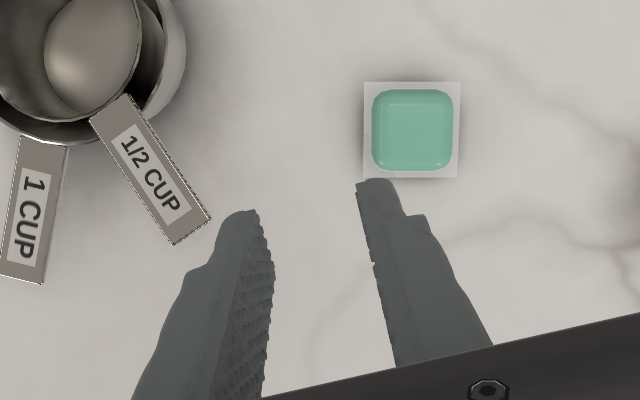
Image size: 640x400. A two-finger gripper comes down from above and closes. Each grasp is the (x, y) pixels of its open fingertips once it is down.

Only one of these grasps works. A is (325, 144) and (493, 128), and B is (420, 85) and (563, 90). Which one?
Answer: A

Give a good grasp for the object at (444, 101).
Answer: [[339, 130], [480, 129]]

